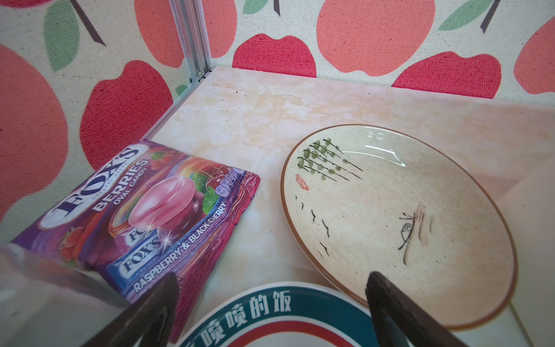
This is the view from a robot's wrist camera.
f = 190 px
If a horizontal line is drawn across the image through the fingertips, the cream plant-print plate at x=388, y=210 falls above it.
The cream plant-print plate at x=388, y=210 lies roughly 13.9 cm from the fingertips.
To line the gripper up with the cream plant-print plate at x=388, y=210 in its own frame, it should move 10.8 cm right and 2.6 cm down.
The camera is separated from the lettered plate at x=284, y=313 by 12.6 cm.
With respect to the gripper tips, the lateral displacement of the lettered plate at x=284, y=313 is 0.7 cm right.
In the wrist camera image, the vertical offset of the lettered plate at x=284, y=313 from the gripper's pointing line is 4.7 cm down.
